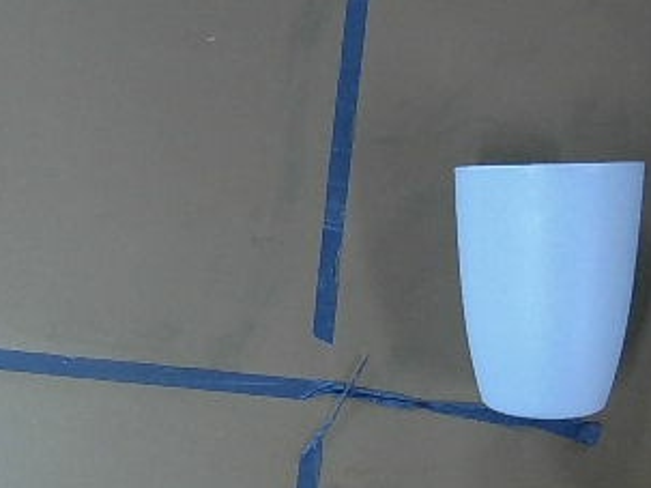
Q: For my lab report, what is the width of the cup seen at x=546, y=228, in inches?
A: Around 2.7 in, I'd say.
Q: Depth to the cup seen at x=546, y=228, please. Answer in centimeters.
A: The camera is 39.9 cm from the cup seen at x=546, y=228.
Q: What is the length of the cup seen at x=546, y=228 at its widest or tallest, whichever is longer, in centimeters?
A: Approximately 10.5 cm.
